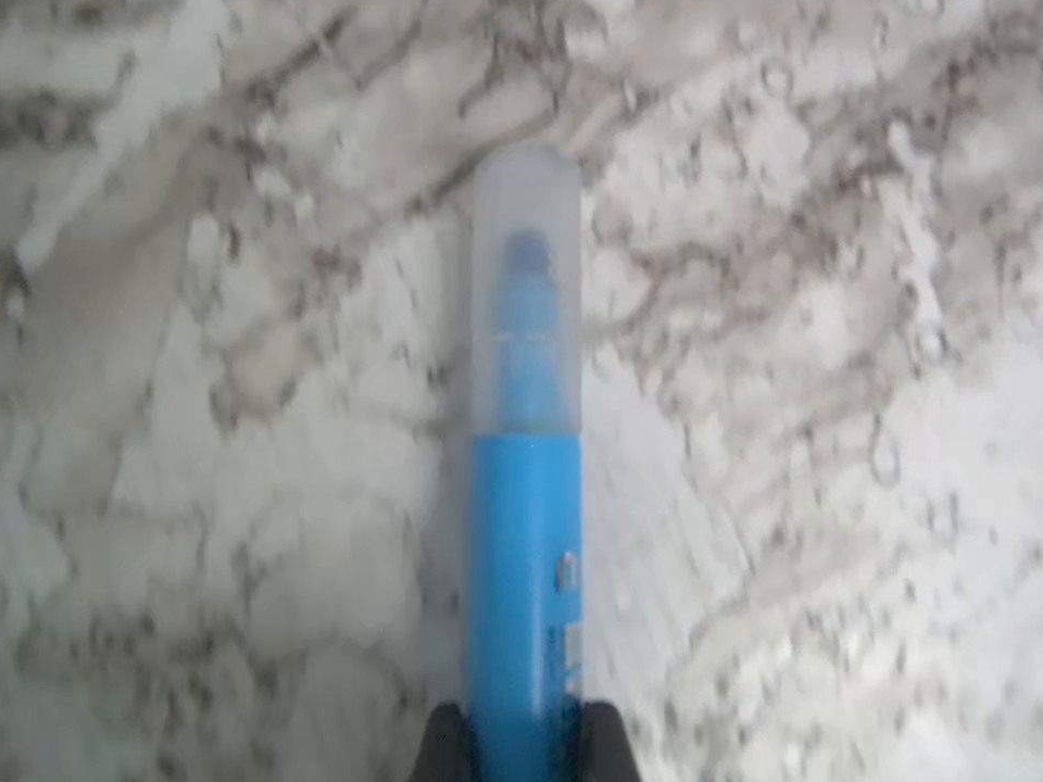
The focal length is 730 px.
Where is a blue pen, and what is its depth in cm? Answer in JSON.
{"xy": [537, 503], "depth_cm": 9.0}
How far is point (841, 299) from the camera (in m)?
0.113
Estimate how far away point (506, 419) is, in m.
0.093
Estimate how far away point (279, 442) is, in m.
0.097
